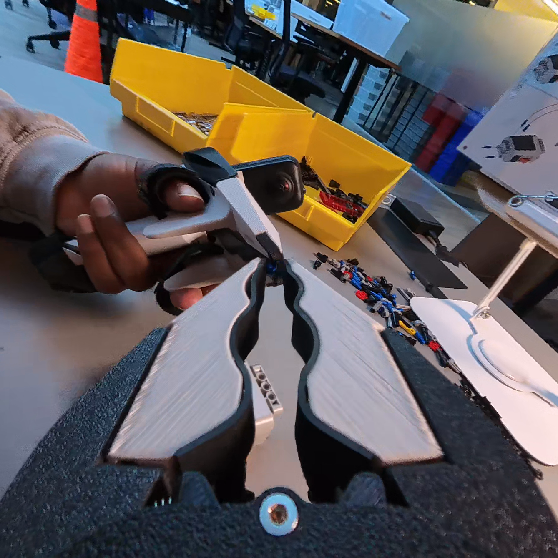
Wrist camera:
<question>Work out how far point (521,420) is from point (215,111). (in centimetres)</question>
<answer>About 75.9 cm, straight-line.</answer>
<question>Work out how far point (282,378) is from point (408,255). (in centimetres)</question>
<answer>About 39.0 cm, straight-line.</answer>
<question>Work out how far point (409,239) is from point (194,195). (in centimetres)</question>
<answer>About 54.1 cm, straight-line.</answer>
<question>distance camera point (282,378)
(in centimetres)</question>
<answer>It's about 27.1 cm away.</answer>
